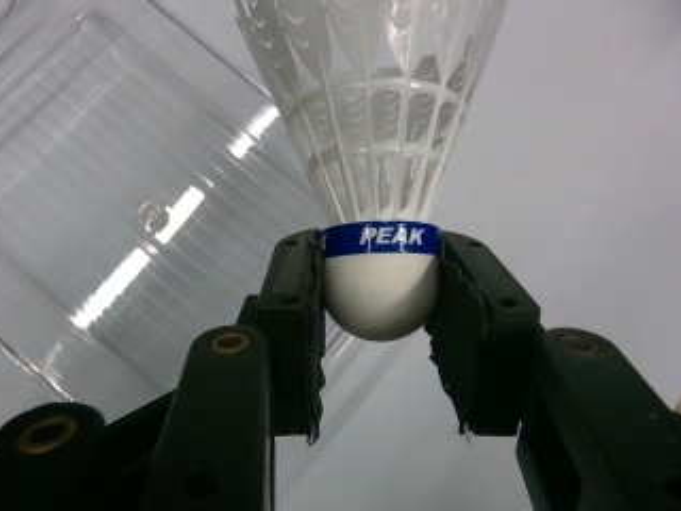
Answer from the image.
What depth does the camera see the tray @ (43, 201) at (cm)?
26.7 cm
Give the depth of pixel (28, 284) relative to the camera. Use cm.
25.9 cm
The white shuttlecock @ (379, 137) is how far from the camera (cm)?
8.9 cm
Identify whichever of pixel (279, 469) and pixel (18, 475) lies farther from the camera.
pixel (279, 469)
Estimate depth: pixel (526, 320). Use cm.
7.3 cm
